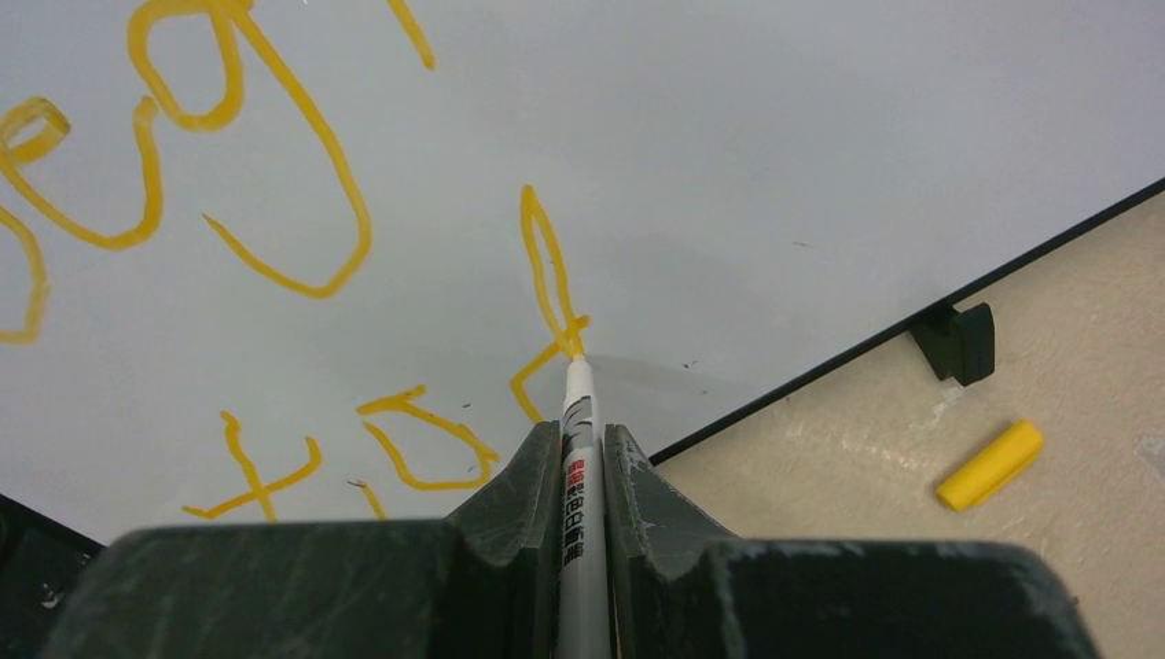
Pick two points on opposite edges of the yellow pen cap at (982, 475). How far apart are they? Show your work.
Actual size ≈ 4.4 cm
Opposite edges: (945, 505), (1039, 430)
Size in the image = √((1039 - 945)² + (505 - 430)²) = 120 px
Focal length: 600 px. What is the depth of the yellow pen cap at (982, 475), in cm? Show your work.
Distance = focal length · actual size / size in the image = 600 · 4.4 / 120 = 22.0 cm
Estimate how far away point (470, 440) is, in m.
0.204
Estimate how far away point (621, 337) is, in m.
0.194
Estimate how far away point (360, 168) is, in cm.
14.7
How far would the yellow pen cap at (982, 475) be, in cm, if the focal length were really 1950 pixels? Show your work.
Distance = focal length · actual size / size in the image = 1950 · 4.4 / 120 = 71.5 cm
